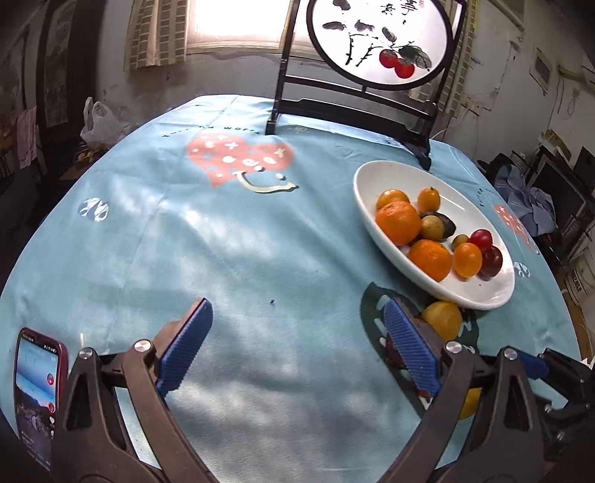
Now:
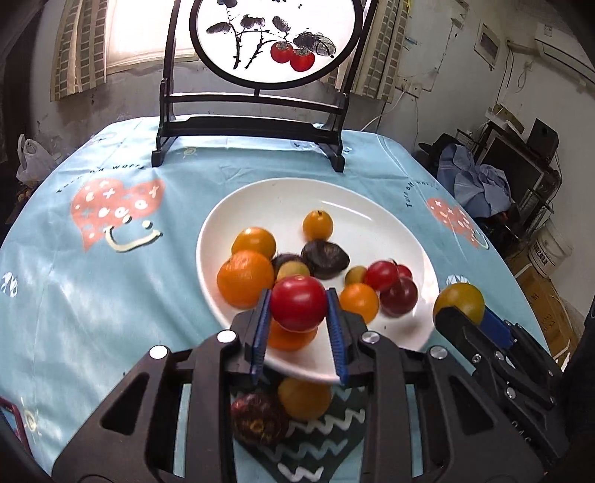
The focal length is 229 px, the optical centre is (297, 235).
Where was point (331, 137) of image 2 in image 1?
[419, 139]
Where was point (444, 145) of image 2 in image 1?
[500, 164]
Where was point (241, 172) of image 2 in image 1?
[355, 153]
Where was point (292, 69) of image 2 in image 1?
[396, 75]
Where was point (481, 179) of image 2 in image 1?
[530, 201]
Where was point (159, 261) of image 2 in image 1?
[302, 207]
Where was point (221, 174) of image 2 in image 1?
[338, 151]
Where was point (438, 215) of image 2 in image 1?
[502, 218]
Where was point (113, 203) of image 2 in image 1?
[238, 153]
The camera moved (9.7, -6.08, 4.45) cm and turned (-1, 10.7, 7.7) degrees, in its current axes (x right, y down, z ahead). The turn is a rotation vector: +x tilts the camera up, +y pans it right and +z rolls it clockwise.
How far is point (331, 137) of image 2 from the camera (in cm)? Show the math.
Same point in image 1: (419, 139)
Lens distortion: too large to triangulate
Depth ≈ 44.7 cm
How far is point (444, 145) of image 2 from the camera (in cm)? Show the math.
Same point in image 1: (500, 164)
Lens distortion: too large to triangulate
Depth ≈ 93.8 cm
